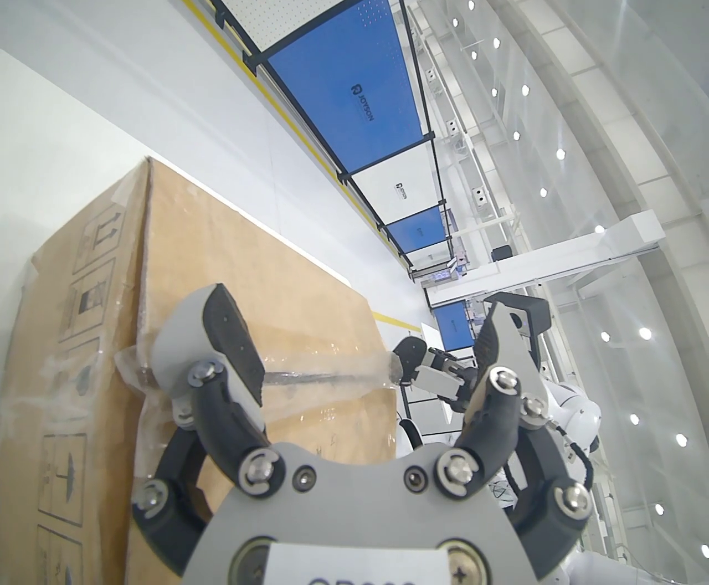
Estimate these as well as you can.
the point at (328, 232) z distance from camera ... 2.48 meters
the closed brown cardboard box seen at (221, 266) depth (from camera) ... 0.17 meters
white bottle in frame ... false
the point at (366, 103) observed depth ... 2.34 meters
